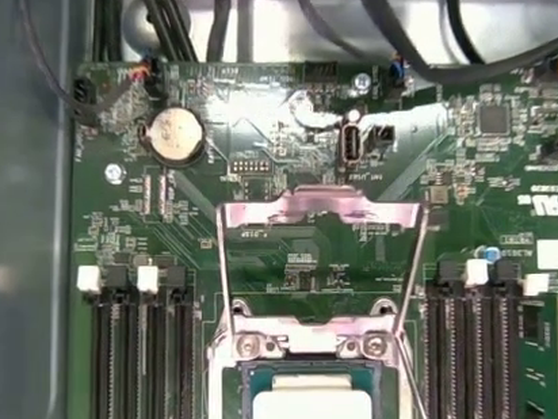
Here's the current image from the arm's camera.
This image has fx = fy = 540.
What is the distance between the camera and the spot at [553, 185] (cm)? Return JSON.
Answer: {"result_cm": 21.0}
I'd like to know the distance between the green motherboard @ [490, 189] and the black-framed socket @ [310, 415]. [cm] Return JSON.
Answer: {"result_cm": 11.1}
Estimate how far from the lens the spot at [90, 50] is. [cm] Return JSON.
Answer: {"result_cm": 22.9}
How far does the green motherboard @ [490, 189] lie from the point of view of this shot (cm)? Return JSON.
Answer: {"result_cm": 21.0}
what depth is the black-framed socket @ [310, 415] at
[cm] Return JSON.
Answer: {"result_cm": 18.9}
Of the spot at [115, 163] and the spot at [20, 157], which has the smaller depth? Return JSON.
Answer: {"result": "spot at [20, 157]"}
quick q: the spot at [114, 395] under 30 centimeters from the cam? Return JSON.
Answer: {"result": true}
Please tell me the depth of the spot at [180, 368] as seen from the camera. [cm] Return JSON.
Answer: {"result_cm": 19.6}
